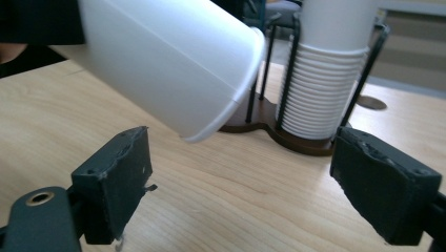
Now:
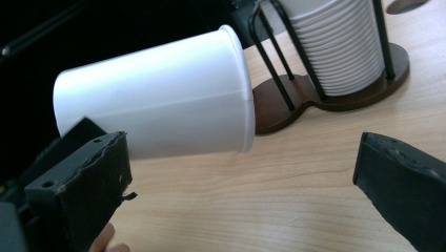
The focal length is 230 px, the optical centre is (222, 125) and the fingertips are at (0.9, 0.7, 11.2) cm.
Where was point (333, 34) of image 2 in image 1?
[321, 79]
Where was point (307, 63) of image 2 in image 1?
[286, 91]
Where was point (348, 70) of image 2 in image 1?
[310, 117]
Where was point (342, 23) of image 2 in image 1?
[332, 75]
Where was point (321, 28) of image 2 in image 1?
[315, 68]
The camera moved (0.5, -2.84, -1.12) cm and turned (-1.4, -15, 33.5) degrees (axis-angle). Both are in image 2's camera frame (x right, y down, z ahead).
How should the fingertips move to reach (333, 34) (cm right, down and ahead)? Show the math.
Same point in image 1: (321, 79)
Lens distortion: small
Corrected for the turn = (321, 79) rotated by (1.4, 15, -33.5) degrees = (347, -7)
Disparity in y = -7 - 34 = -41 px
Pixels from centre = -7 - 125 = -132 px
Depth = (focal length * move down - pixels from centre * move ahead) / disparity = (230 * (-2.84) - (-132) * (-1.12)) / (-41) = (-653.2 - 147.84) / (-41) = -801.04 / (-41) = 19.5 cm
Right of the camera ~ 9.6 cm
Down from the camera ~ -7.9 cm
From the fingertips = (right, down, depth) - fingertips = (9.6, -7.9, 19.5) - (0.9, 0.7, 11.2) = (8.7, -8.6, 8.3) cm
Between the fingers? no
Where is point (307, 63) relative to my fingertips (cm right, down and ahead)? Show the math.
Same point in image 1: (286, 91)
Lens distortion: small
Corrected for the turn = (286, 91) rotated by (1.4, 15, -33.5) degrees = (318, 31)
Disparity in y = 31 - 63 = -32 px
Pixels from centre = 31 - 125 = -94 px
Depth = (focal length * move down - pixels from centre * move ahead) / disparity = (230 * (-2.84) - (-94) * (-1.12)) / (-32) = (-653.2 - 105.28) / (-32) = -758.48 / (-32) = 23.7 cm
Right of the camera = (x - centre x) * depth / focal length = (307 - 222) * 23.7 / 230 = 8.8 cm
Down from the camera = (y - centre y) * depth / focal length = (63 - 125) * 23.7 / 230 = -6.4 cm
From the fingertips = (right, down, depth) - fingertips = (8.8, -6.4, 23.7) - (0.9, 0.7, 11.2) = (7.9, -7.1, 12.5) cm
Between the fingers? no
